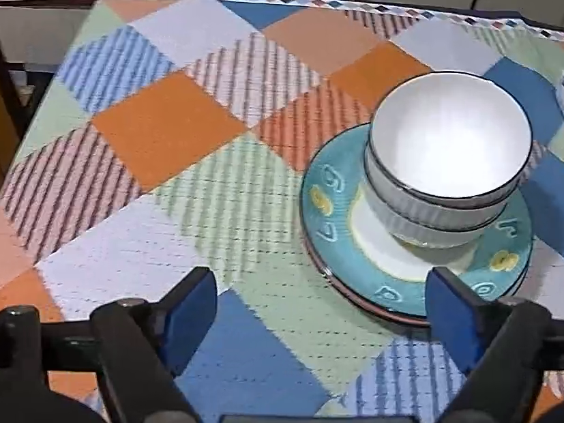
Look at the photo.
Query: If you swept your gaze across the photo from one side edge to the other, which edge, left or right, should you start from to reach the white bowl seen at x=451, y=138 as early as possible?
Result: Right
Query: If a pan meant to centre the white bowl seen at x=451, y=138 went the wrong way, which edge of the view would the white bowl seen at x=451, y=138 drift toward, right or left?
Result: Right
